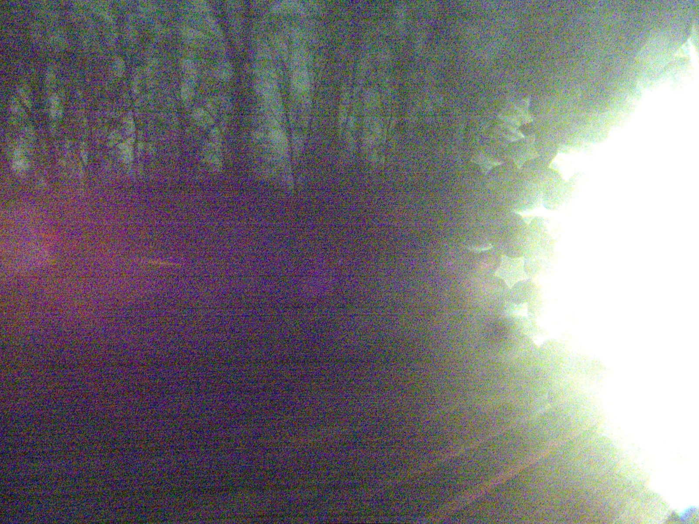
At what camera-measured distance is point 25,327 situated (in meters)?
4.69

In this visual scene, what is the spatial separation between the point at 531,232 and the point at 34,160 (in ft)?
126

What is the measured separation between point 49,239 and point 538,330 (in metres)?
9.07

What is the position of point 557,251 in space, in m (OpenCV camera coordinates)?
(6.46, -0.31, 13.11)

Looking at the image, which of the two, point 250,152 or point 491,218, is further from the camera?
point 491,218

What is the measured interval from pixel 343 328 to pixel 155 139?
5961 millimetres

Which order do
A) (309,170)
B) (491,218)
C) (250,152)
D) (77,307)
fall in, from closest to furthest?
(77,307)
(250,152)
(309,170)
(491,218)

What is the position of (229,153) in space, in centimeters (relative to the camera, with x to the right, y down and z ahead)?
(-201, -176, 739)

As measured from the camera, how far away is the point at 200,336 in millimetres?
10004

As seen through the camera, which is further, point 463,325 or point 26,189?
point 26,189

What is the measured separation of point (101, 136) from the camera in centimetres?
599

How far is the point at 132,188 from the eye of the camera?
7129mm

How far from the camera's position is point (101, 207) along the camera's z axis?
21.1 ft

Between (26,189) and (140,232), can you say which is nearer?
(140,232)

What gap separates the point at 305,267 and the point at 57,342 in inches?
134

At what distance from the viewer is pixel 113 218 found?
20.9ft

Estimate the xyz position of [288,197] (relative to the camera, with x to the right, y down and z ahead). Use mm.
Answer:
(-1024, -1064, 7516)

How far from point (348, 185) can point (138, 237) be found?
3.96 meters

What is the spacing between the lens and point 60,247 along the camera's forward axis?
25.1 feet

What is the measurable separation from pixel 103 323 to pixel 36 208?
4599 millimetres

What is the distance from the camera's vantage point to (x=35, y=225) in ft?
25.9

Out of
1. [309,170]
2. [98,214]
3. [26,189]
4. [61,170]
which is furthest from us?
[26,189]

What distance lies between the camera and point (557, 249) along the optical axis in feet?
37.9
